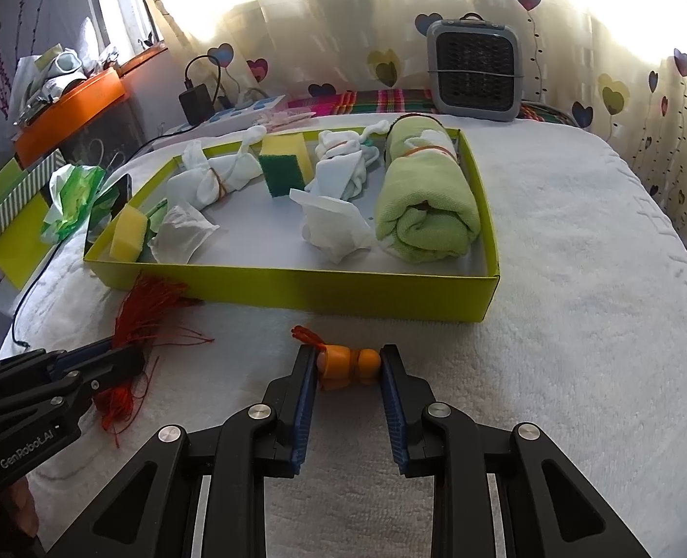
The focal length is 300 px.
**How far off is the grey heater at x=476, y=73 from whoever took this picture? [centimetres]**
Roughly 26.5 cm.

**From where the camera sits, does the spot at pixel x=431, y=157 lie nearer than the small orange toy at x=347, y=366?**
Nope

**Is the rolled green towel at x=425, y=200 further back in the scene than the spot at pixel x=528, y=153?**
Nope

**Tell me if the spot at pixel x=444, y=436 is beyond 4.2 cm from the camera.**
Yep

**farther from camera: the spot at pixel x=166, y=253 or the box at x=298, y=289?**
The spot at pixel x=166, y=253 is farther.

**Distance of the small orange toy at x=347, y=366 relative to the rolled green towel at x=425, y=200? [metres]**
They're about 0.080 m apart.

